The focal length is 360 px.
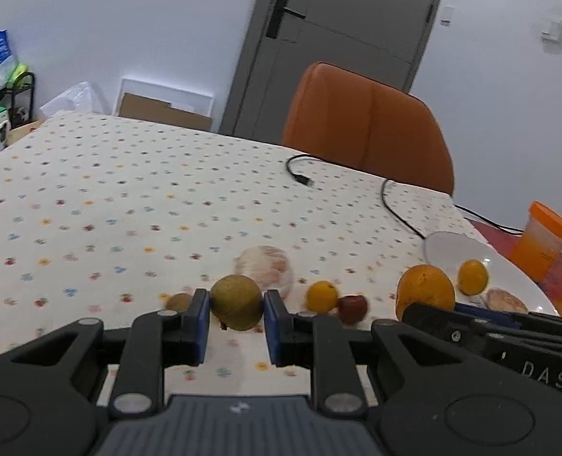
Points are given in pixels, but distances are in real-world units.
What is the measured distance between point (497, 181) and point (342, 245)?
1.052 meters

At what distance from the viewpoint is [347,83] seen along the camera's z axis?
27.26 inches

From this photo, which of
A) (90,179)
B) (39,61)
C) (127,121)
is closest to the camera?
(90,179)

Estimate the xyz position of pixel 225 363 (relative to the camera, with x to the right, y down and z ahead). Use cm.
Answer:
(-3.1, 8.1, 20.2)

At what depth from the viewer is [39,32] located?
4.158 feet

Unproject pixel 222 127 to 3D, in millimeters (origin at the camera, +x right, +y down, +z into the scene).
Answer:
(-281, -491, 1689)

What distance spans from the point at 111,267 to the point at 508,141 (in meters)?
1.301

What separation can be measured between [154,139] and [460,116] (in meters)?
1.348

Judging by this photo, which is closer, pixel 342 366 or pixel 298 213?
pixel 342 366

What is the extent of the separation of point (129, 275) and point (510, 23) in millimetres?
1534

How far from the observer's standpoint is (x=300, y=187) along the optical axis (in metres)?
0.466

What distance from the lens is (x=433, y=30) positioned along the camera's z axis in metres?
1.542

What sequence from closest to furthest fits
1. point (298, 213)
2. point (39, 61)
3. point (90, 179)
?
point (90, 179), point (298, 213), point (39, 61)

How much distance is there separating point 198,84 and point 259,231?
4.809 feet

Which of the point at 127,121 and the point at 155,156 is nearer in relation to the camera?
the point at 155,156

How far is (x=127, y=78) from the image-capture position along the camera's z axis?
1486mm

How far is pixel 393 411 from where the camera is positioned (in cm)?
5.9

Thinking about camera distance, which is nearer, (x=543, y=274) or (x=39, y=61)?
(x=543, y=274)

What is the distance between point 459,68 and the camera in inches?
53.32

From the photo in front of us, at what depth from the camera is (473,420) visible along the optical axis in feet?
0.173

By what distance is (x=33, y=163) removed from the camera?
0.304m

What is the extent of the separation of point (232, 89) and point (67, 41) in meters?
0.866

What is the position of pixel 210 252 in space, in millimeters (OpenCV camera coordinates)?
(-57, 20, 290)
